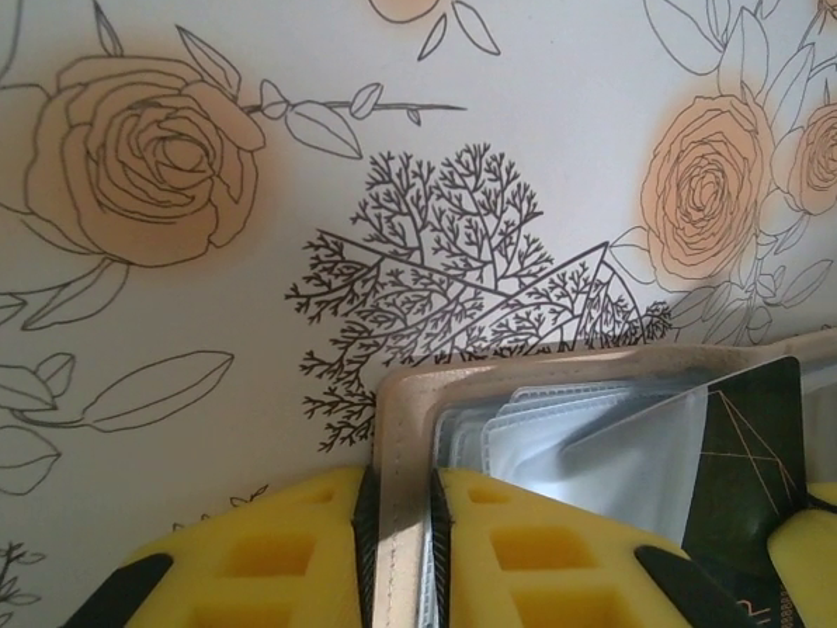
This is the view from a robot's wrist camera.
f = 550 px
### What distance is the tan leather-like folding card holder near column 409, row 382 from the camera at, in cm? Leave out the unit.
9.1

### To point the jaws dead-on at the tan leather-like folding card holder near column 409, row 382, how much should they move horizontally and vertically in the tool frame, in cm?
right: 0.1, up: 1.9

